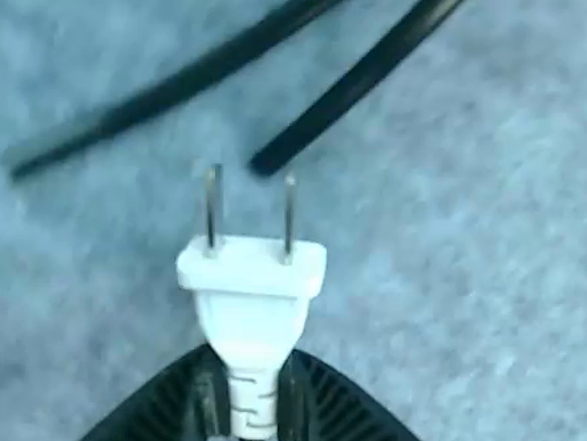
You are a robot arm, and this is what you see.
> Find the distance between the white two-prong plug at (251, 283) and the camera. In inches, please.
I'd say 4.3 inches.
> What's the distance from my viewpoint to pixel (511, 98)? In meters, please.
Looks like 0.180 meters.
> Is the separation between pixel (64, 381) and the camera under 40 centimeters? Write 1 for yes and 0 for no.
1
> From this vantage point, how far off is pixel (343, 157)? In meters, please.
The depth is 0.178 meters.
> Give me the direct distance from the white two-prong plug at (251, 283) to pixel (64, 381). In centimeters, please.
About 10.1 centimeters, straight-line.
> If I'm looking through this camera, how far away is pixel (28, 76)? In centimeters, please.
It's roughly 16.5 centimeters from the lens.
